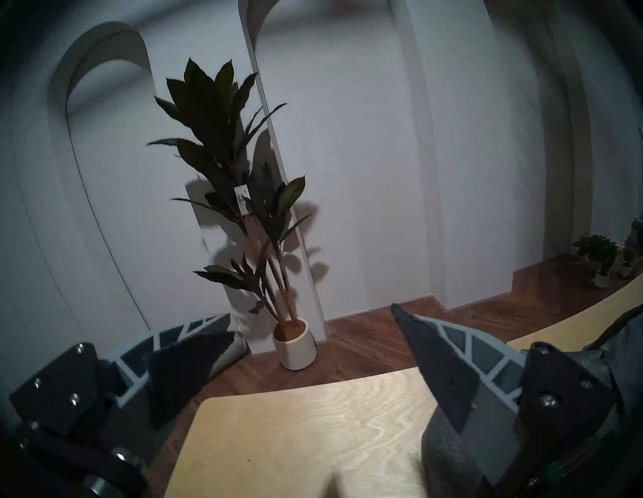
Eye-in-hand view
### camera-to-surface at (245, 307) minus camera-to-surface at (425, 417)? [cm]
Roughly 115.2 centimetres farther from the camera.

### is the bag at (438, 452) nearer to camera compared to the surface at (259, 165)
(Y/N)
Y

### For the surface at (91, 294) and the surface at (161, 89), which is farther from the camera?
It's the surface at (91, 294).

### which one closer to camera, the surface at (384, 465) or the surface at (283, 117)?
The surface at (384, 465) is closer.

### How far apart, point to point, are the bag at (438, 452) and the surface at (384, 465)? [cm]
I'd say 8.7 centimetres.

